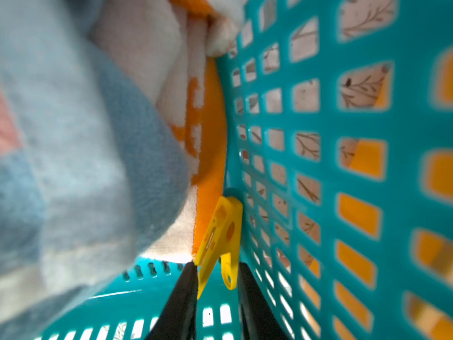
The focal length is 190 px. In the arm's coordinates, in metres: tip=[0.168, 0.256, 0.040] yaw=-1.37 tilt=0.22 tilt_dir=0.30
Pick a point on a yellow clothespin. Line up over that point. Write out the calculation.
Yellow clothespin: pixel (221, 250)
Where the gripper would land: (217, 263)
Error right in the picture ≈ 0.002 m
Error up in the picture ≈ 0.004 m
Picture right, in the arm's axes = (cos(yaw), sin(yaw)) = (cos(-1.37), sin(-1.37)) = (0.199, -0.980)
Picture up, in the arm's axes = (-sin(yaw), cos(yaw)) = (0.980, 0.199)
Move = error right × picture right + error up × picture up = 0.002 × (0.199, -0.980) + 0.004 × (0.980, 0.199) = (0.004, -0.001) m
Goal = tip + move = (0.168, 0.256) + (0.004, -0.001) = (0.172, 0.255) m
Distance to move = √(0.004² + (-0.001)²) = 0.004 m
Lined up to begin with (within 0.02 m)? 0.004 < 0.02, so yes
